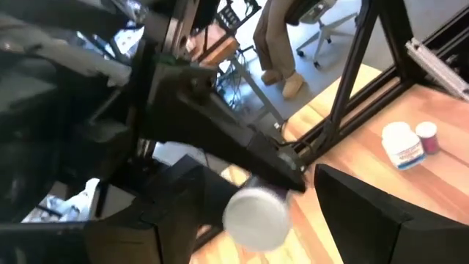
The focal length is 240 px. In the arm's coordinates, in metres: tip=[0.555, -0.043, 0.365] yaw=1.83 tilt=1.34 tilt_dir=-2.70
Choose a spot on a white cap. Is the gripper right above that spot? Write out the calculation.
White cap: pixel (256, 215)
Spot straight below the gripper: (258, 175)
Gap right in the picture ≈ -0.005 m
Gap up in the picture ≈ -0.017 m
Picture right, in the arm's axes = (cos(yaw), sin(yaw)) = (cos(1.83), sin(1.83)) = (-0.256, 0.967)
Picture up, in the arm's axes = (-sin(yaw), cos(yaw)) = (-0.967, -0.256)
Move = gap right * picture right + gap up * picture up = -0.005 * (-0.256, 0.967) + (-0.017) * (-0.967, -0.256) = (0.018, 0.000) m
New position = tip + move = (0.555, -0.043) + (0.018, 0.000) = (0.573, -0.043) m
Distance to move = sqrt(0.018^2 + 0.000^2) = 0.018 m
Lined up (within 0.02 m)? 0.018 < 0.02, so yes
